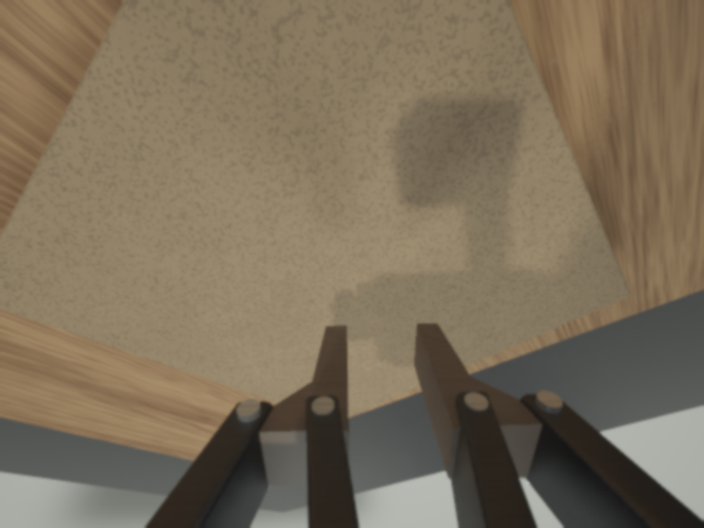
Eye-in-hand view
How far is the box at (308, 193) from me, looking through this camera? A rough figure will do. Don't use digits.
eleven centimetres

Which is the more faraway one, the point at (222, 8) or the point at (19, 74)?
the point at (19, 74)

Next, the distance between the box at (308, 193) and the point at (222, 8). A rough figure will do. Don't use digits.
five centimetres

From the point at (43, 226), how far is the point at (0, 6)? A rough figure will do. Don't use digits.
six centimetres

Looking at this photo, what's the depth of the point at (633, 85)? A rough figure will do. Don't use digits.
twelve centimetres

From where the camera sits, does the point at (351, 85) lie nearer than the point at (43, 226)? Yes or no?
yes

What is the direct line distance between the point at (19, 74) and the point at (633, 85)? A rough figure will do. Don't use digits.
twenty centimetres

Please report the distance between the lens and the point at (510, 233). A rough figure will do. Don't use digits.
thirteen centimetres

